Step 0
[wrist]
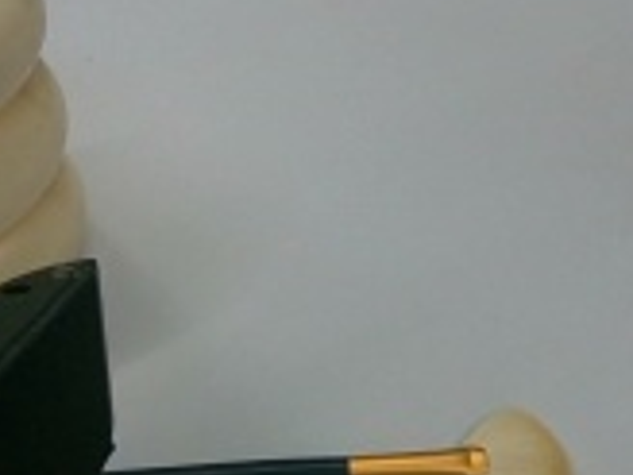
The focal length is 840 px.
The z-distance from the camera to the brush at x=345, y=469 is 21 centimetres.
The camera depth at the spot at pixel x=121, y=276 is 27 centimetres.
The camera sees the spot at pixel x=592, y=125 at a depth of 35 centimetres.
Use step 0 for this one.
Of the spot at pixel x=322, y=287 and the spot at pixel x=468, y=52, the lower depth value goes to the spot at pixel x=322, y=287.
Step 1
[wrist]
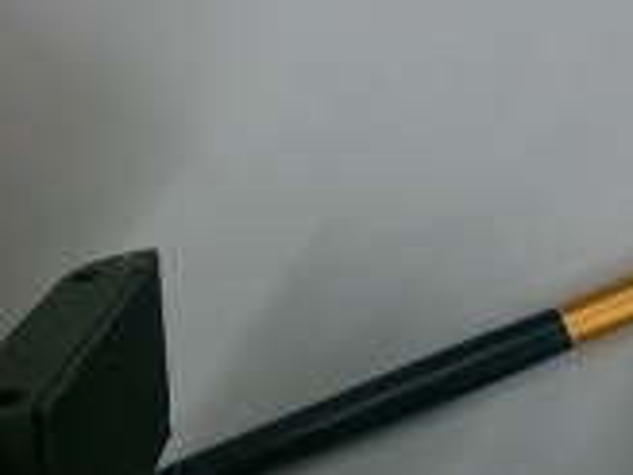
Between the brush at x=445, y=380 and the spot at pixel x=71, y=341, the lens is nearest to the spot at pixel x=71, y=341.
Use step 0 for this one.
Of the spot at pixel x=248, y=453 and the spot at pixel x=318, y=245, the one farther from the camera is the spot at pixel x=318, y=245.
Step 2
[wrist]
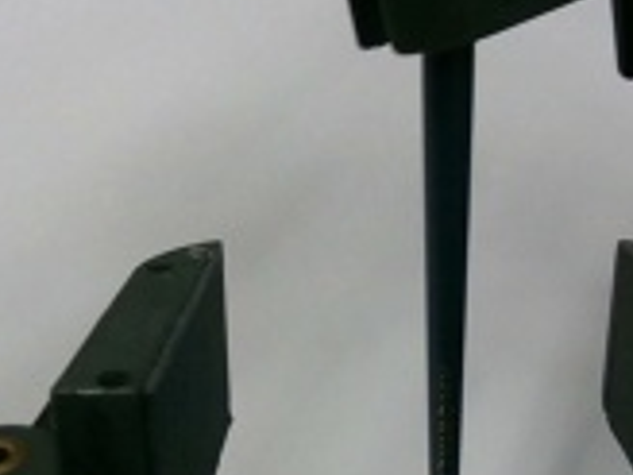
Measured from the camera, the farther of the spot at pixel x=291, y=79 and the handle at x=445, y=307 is the spot at pixel x=291, y=79.
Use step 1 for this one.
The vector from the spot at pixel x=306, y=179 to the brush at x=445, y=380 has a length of 4 centimetres.
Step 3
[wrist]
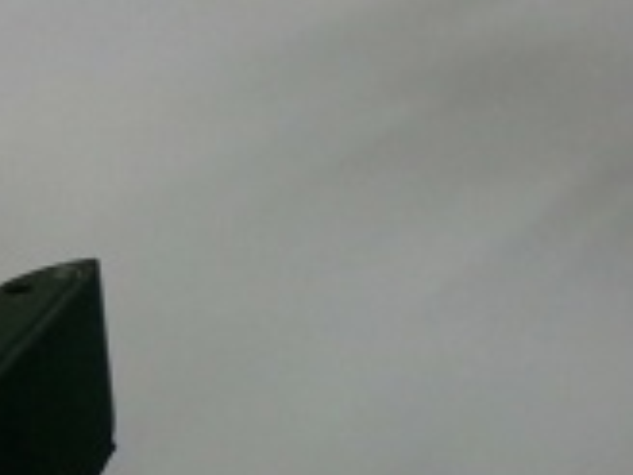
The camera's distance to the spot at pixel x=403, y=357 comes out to 25 centimetres.
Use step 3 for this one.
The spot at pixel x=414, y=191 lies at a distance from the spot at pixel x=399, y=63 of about 9 centimetres.
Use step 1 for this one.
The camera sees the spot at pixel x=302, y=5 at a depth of 15 centimetres.
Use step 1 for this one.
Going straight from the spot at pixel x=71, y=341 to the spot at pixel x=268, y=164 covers 7 centimetres.
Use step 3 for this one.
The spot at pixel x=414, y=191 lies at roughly 31 centimetres from the camera.
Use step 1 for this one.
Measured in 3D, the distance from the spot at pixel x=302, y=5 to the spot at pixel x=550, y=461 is 9 centimetres.
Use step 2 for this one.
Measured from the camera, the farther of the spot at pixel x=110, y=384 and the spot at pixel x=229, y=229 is the spot at pixel x=229, y=229.
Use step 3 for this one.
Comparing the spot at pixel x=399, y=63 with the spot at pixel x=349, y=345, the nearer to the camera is the spot at pixel x=349, y=345.
